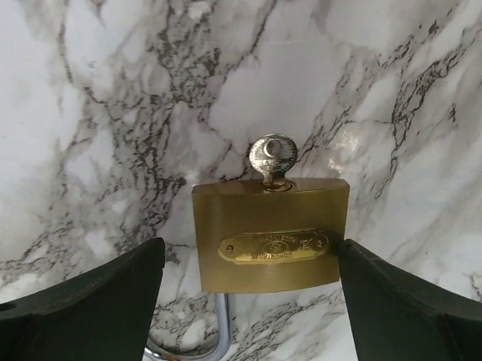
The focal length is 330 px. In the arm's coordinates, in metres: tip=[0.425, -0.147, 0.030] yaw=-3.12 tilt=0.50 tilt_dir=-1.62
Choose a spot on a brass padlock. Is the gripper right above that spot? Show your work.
Brass padlock: pixel (269, 233)
Going straight down, the gripper lands at: (251, 247)
Error right in the picture ~ 0.007 m
Error up in the picture ~ 0.010 m
Picture right, in the arm's axes = (cos(yaw), sin(yaw)) = (cos(-3.12), sin(-3.12)) = (-1.000, -0.022)
Picture up, in the arm's axes = (-sin(yaw), cos(yaw)) = (0.022, -1.000)
Move = error right * picture right + error up * picture up = 0.007 * (-1.000, -0.022) + 0.010 * (0.022, -1.000) = (-0.007, -0.010) m
Target = tip + move = (0.425, -0.147) + (-0.007, -0.010) = (0.418, -0.157) m
Distance to move = sqrt((-0.007)**2 + (-0.010)**2) = 0.012 m
Lined up (within 0.02 m)? 0.012 < 0.02, so yes
